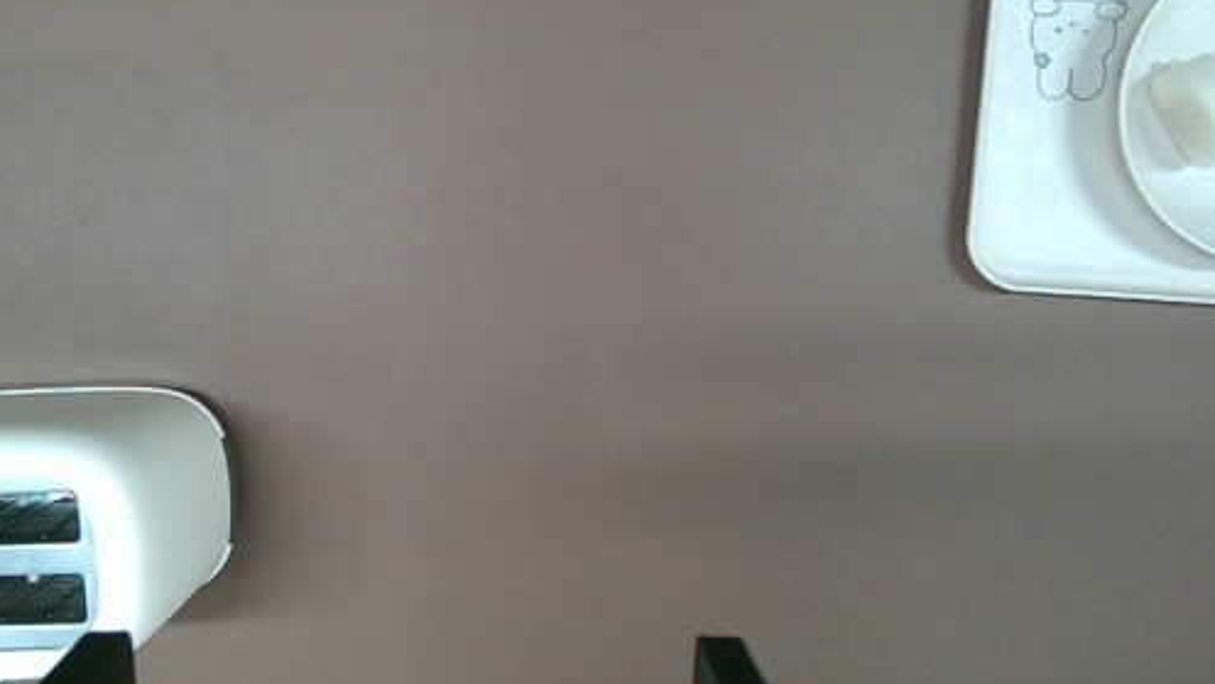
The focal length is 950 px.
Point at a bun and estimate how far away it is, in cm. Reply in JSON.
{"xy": [1199, 109], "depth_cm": 58.9}
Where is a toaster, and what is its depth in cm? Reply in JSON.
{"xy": [150, 474], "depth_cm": 49.9}
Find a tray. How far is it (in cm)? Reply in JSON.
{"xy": [1030, 204], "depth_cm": 59.8}
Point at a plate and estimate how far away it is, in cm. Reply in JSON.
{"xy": [1181, 209], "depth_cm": 59.7}
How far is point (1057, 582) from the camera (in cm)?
62.1
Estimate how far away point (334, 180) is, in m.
0.613
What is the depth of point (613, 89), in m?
0.604
